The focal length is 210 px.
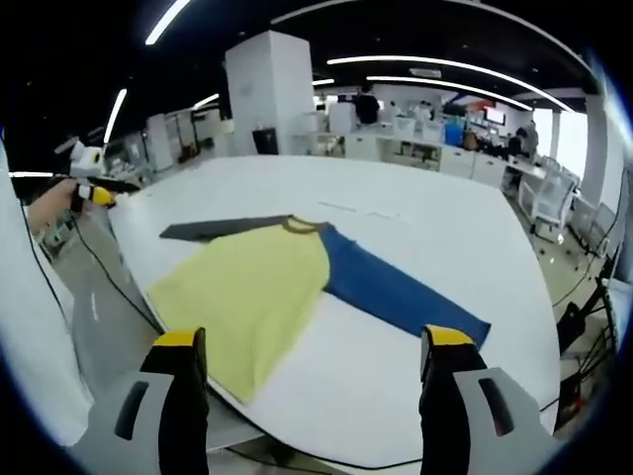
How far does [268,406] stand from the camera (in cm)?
20.1

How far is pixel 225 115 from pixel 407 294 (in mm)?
3964

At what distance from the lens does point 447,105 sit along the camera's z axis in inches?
161.09

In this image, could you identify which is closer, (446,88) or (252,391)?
(252,391)

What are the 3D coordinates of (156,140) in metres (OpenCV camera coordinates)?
(-4.526, -2.851, 4.349)

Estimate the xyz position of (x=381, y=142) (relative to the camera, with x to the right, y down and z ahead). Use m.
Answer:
(0.885, -1.229, 2.414)

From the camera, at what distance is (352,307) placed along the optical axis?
33.3 cm

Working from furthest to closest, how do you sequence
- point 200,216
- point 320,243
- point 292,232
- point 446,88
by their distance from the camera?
point 446,88
point 200,216
point 292,232
point 320,243

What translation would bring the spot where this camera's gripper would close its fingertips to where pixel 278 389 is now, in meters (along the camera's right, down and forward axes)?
(-0.057, 0.145, 0.095)

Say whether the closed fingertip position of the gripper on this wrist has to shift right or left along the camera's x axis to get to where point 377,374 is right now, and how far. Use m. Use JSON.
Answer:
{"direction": "right", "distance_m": 0.075}

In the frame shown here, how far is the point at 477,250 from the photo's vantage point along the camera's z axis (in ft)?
1.329

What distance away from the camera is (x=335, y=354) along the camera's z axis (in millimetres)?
264

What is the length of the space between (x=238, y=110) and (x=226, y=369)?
12.079 feet

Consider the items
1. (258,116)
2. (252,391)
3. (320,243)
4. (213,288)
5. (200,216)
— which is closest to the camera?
(252,391)

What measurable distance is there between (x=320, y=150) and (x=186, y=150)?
466.0cm

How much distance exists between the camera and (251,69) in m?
2.365

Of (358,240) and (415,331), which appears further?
(358,240)

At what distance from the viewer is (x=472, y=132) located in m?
1.577

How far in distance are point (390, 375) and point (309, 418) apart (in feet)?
0.393

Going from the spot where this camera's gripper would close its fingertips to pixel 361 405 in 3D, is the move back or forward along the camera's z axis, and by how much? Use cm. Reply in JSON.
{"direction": "forward", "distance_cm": 6.7}

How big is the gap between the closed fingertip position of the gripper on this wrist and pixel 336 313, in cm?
21.1

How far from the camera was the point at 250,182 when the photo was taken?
3.132ft

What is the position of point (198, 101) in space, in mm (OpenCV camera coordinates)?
(-3415, -4086, 4597)

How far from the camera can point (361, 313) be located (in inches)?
12.62

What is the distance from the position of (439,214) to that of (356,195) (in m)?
0.294

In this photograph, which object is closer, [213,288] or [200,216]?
[213,288]

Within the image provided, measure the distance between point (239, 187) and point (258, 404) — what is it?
2.901 feet
